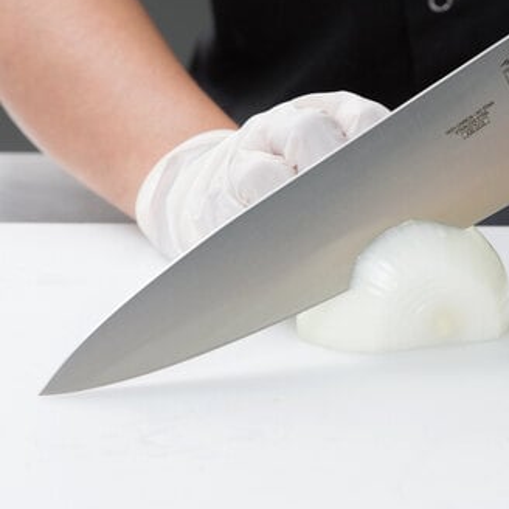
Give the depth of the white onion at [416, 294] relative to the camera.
Approximately 1049 millimetres.
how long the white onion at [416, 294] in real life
Approximately 93 millimetres.
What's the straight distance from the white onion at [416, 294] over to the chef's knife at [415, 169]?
Approximately 56 millimetres.
